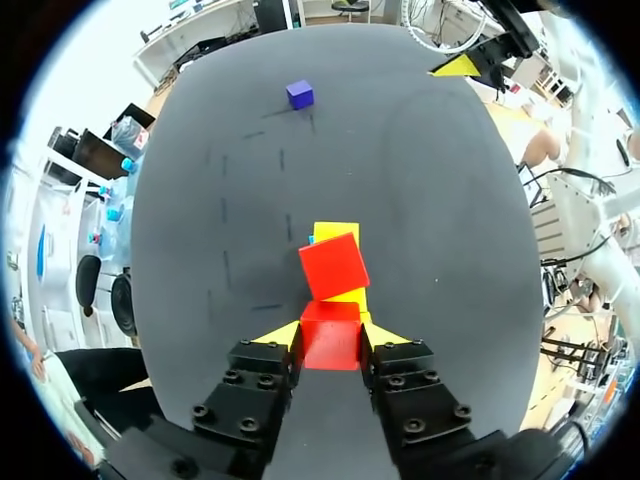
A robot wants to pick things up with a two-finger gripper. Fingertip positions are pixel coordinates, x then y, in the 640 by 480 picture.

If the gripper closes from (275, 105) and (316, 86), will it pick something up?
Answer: Yes

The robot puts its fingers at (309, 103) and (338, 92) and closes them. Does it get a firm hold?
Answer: No

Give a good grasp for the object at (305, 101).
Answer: [[284, 105], [316, 93]]

